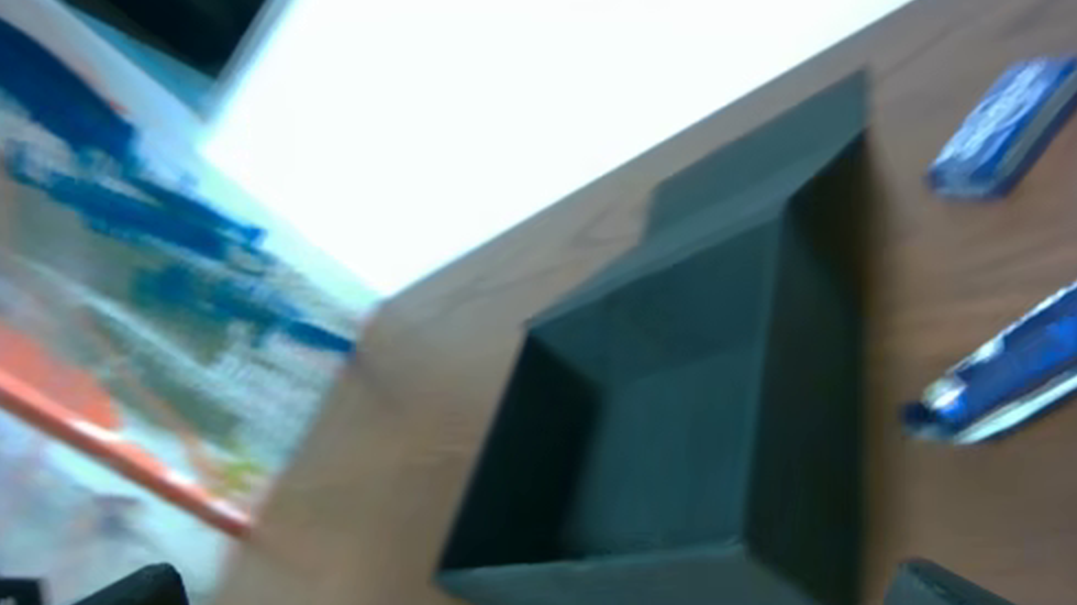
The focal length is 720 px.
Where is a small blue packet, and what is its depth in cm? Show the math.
Pixel: (1018, 117)
Endpoints: (980, 103), (1040, 151)
Size in the image = sqrt((1040 - 980)**2 + (151 - 103)**2) = 77 px
Actual size ~ 4.1 cm
Depth = focal length * actual size / size in the image = 720 * 4.1 / 77 = 38.3 cm
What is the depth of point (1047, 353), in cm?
27.1
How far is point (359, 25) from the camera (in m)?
0.740
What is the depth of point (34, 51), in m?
0.911
